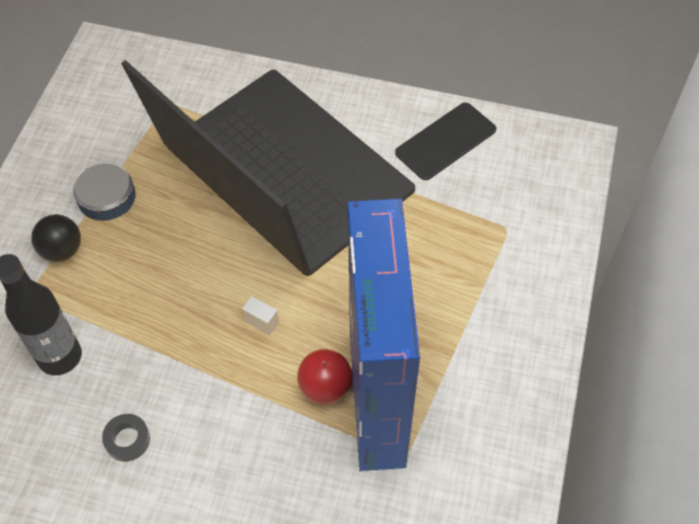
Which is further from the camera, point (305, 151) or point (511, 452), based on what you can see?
point (305, 151)

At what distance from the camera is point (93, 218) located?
1415mm

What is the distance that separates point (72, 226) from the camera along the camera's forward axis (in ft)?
4.440

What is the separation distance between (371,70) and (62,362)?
1551mm

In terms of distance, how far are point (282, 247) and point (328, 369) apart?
8.24 inches

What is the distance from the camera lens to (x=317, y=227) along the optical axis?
1.399 metres

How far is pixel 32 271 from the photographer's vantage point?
4.522 feet

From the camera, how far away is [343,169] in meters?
1.453

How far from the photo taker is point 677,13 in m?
2.721

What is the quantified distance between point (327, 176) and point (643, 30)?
1.588 m

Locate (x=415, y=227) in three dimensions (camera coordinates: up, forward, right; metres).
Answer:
(0.050, 1.412, 0.095)

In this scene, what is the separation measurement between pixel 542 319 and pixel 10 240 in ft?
2.492

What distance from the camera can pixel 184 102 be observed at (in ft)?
5.051

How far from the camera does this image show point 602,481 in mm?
1368

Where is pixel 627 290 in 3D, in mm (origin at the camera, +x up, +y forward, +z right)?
(-46, 1533, 437)

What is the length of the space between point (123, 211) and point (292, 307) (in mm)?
291

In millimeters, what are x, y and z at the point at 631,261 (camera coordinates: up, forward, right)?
(1, 1557, 451)

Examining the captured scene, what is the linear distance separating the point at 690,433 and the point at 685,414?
42 mm

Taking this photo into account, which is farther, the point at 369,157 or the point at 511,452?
the point at 369,157

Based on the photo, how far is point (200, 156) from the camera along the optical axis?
4.396 feet
